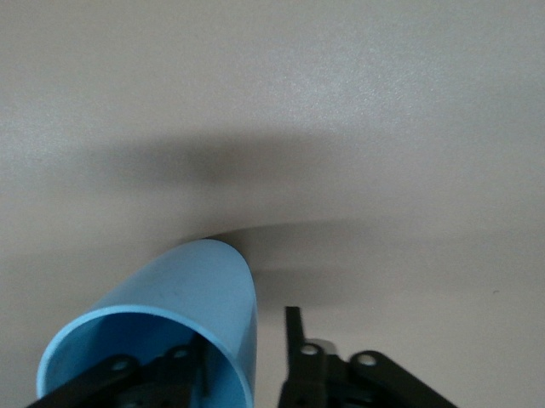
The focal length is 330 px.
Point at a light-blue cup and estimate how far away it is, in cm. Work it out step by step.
Pixel: (196, 289)
Edge pixels: (78, 317), (256, 325)
Apparent size = √((256 − 78)² + (325 − 317)²) = 178 px
True size ≈ 7.1 cm
Depth = focal length × true size / apparent size = 330 × 7.1 / 178 = 13.2 cm
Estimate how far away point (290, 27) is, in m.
0.175
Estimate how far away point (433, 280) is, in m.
0.207
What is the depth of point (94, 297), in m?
0.221
